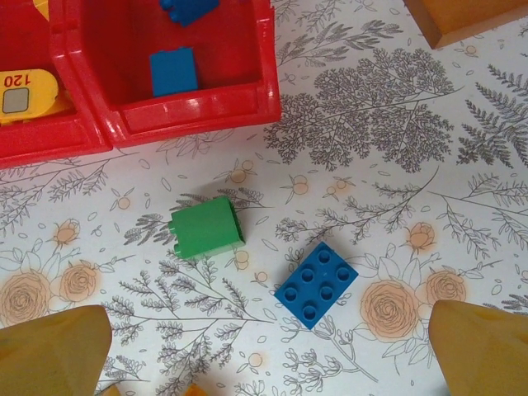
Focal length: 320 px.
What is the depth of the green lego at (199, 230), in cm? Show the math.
Real span ≈ 4.0 cm
Opposite edges: (177, 238), (237, 219)
Apparent span = √((237 − 177)² + (238 − 219)²) = 63 px
Depth = focal length × real span ÷ apparent span = 320 × 4.0 ÷ 63 = 20.3 cm
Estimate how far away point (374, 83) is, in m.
0.258
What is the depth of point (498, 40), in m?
0.262
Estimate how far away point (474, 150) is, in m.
0.242
